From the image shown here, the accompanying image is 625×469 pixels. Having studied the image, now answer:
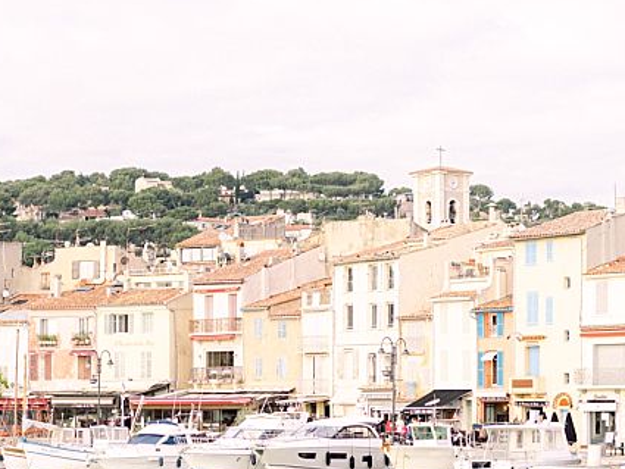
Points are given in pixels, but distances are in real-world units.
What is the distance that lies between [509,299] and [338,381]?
9.41m

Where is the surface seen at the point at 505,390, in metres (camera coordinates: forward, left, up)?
(70.96, -7.36, -5.95)

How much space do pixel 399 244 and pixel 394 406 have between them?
10.6m

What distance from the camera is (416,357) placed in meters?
75.2

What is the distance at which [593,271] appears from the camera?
2672 inches

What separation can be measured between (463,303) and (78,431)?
1645 cm

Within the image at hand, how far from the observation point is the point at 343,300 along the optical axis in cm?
7807

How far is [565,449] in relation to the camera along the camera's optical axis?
193 feet

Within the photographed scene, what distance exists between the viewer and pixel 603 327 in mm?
67278

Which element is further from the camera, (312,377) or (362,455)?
(312,377)

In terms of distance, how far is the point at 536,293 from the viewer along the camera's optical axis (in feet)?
229

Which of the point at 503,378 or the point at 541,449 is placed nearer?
the point at 541,449

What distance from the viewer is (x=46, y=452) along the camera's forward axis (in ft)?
213

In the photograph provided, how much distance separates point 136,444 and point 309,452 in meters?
7.68

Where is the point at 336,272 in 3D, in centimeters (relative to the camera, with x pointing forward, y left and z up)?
(7813, -99, -160)

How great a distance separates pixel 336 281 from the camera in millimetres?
78173

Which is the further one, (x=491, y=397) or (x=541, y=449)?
(x=491, y=397)

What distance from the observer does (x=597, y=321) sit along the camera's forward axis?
2666 inches

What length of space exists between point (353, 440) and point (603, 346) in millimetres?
11954

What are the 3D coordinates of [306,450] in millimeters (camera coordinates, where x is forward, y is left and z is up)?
(60063, 192, -6986)

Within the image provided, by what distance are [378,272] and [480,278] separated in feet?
15.2
